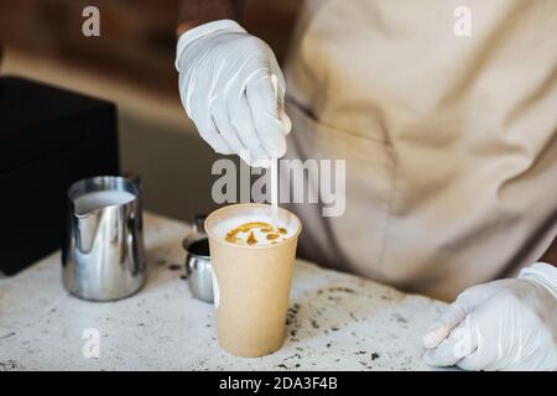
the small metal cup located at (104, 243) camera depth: 102.4 centimetres
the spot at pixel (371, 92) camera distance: 113.8 centimetres
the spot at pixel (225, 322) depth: 97.4 centimetres
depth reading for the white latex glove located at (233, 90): 102.2 centimetres
